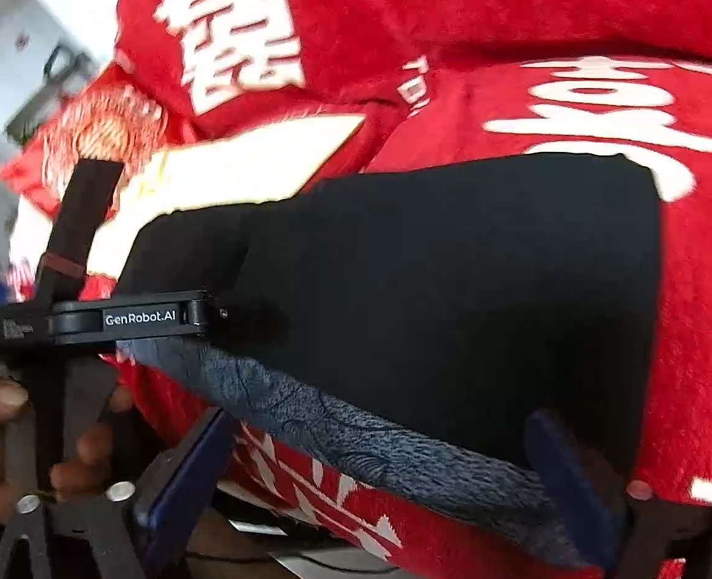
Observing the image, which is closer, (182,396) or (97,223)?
(97,223)

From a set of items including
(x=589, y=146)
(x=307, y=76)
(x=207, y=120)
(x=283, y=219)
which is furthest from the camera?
(x=207, y=120)

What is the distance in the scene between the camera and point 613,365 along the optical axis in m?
0.126

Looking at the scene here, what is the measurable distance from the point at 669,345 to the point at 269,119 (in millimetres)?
701

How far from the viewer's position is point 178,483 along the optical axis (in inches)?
2.94

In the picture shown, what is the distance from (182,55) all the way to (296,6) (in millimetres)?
343

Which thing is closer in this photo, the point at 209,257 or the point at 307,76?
the point at 209,257

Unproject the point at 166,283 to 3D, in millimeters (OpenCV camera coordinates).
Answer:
(-205, -8, 372)

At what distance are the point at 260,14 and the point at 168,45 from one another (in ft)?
1.026

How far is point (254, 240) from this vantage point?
323mm

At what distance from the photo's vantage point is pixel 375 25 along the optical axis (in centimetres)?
45.7

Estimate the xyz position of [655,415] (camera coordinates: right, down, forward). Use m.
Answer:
(0.118, 0.049, 0.109)

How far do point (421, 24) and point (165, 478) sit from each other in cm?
55.0

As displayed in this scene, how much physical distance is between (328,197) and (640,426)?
0.256 meters

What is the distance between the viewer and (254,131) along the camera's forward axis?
1.954ft

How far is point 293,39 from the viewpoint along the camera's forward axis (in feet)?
1.699

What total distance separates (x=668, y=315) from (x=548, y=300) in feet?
0.195

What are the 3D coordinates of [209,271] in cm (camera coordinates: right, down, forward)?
(-13.9, -1.8, 33.9)

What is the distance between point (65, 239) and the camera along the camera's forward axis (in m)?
0.156

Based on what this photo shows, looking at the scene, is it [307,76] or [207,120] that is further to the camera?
[207,120]

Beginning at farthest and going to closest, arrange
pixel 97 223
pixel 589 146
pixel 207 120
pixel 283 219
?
pixel 207 120
pixel 283 219
pixel 589 146
pixel 97 223

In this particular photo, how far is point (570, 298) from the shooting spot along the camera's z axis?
151 millimetres

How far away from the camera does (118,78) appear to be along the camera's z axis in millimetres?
693
